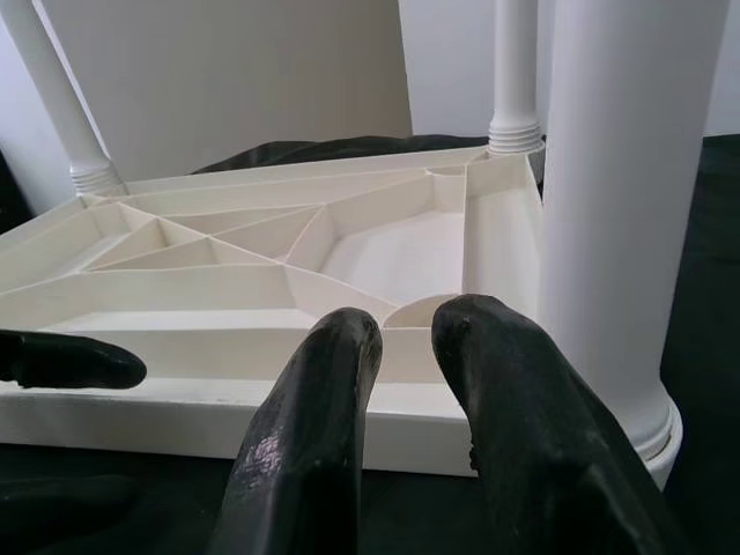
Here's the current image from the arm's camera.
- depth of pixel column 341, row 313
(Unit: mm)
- Its depth is about 86 mm.
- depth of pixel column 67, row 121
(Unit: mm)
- Its depth is about 434 mm.
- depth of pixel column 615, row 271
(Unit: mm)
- Its depth is about 129 mm.
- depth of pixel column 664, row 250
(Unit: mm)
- Its depth is about 127 mm.
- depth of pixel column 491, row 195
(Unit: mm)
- Its depth is about 350 mm.
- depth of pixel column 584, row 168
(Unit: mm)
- Its depth is about 123 mm.
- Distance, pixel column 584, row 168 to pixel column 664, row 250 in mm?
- 32 mm
